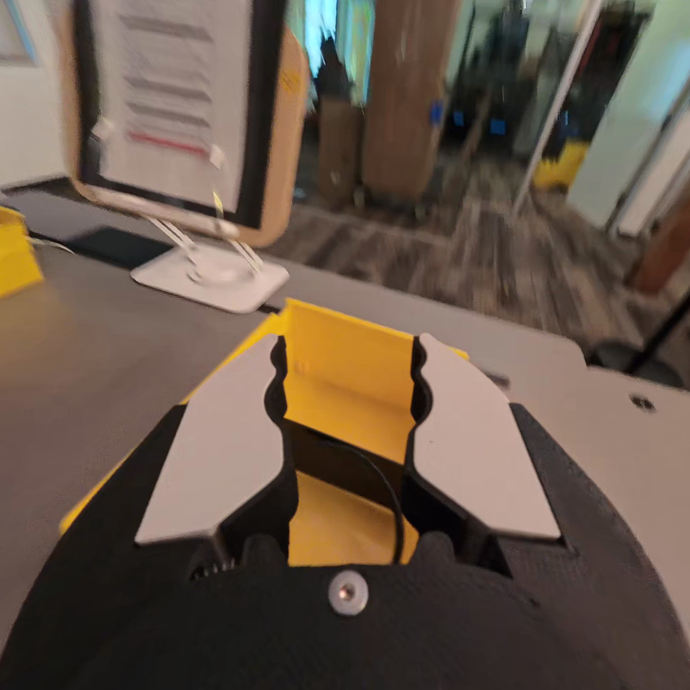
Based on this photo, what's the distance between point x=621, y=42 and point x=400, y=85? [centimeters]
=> 313 centimetres.
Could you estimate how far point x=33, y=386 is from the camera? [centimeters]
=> 39 centimetres.
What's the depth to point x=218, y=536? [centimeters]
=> 6 centimetres.
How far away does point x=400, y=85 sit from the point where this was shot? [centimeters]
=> 257 centimetres.
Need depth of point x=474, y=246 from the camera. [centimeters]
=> 279 centimetres.
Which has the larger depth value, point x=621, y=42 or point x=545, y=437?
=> Point x=621, y=42.
